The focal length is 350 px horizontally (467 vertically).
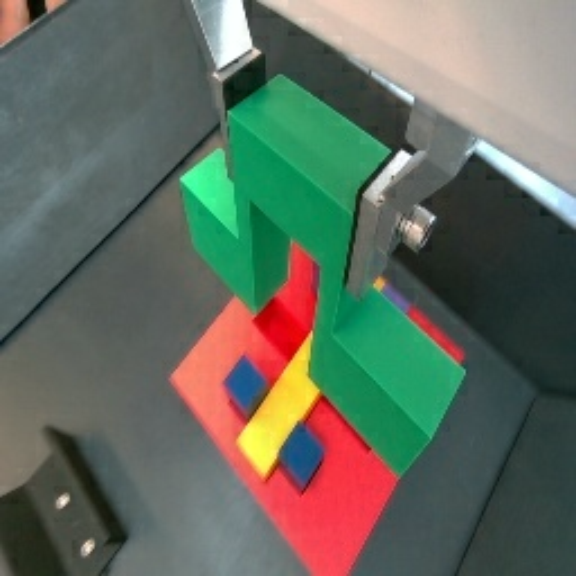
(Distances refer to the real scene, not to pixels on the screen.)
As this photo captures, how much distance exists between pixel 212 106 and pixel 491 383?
0.503 m

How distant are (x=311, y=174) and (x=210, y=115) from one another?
0.499m

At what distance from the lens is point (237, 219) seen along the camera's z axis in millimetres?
174

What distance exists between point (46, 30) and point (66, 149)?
11.5 cm

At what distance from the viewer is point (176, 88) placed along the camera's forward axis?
1.777ft

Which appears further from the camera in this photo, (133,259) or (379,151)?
(133,259)

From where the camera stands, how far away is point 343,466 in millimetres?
348

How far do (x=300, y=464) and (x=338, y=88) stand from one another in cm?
33.0

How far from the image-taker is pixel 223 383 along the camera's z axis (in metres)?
0.325

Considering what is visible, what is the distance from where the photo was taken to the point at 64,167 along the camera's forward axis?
1.568 ft

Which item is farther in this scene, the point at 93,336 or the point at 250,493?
the point at 93,336

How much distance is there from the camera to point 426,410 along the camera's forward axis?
14.2 cm

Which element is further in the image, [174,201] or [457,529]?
[174,201]

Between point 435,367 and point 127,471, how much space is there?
37.7 centimetres

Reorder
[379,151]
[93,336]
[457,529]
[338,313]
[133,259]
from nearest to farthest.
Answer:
[379,151] < [338,313] < [457,529] < [93,336] < [133,259]

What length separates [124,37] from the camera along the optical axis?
1.647ft

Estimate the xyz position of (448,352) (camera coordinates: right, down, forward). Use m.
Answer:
(0.184, 0.054, 0.384)

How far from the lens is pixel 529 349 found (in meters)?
0.400

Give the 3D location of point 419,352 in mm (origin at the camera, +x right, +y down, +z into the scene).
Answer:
(61, 22, 155)

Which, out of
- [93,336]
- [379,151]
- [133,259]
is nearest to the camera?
[379,151]

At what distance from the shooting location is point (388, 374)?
0.149 metres

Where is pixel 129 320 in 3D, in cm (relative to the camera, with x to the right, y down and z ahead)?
(-20.4, 3.4, 46.9)

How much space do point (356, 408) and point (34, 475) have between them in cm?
41.0
